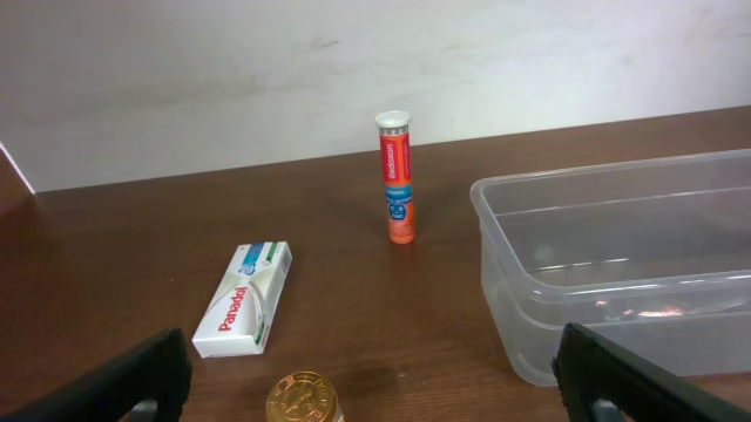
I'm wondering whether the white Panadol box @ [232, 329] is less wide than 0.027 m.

no

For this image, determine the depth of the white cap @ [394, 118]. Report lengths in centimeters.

33.8 cm

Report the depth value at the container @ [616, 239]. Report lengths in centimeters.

34.1 cm

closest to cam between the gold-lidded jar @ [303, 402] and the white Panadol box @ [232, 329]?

the gold-lidded jar

